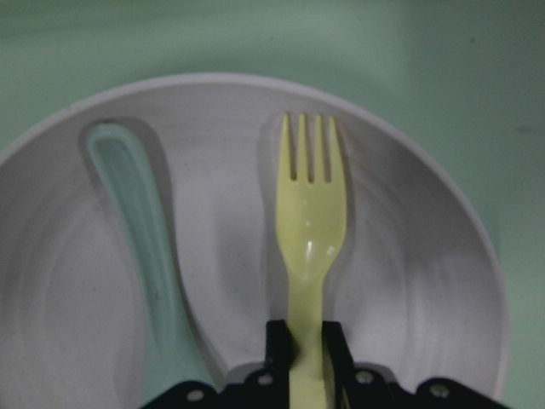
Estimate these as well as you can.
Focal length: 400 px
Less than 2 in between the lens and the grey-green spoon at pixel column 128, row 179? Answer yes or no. no
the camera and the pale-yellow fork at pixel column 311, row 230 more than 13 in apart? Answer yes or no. no
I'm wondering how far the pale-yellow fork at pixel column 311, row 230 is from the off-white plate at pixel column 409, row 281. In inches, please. approx. 2 in
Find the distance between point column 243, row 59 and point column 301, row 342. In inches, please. approx. 4 in
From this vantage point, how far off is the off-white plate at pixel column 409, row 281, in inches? approx. 6 in
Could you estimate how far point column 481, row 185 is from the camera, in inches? approx. 6 in
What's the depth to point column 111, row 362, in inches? approx. 6 in
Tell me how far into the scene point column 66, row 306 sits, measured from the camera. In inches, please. approx. 6 in
